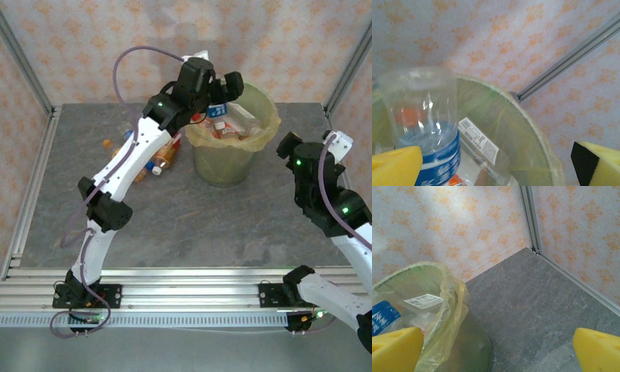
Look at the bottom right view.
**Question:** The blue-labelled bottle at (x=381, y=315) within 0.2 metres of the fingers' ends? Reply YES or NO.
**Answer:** NO

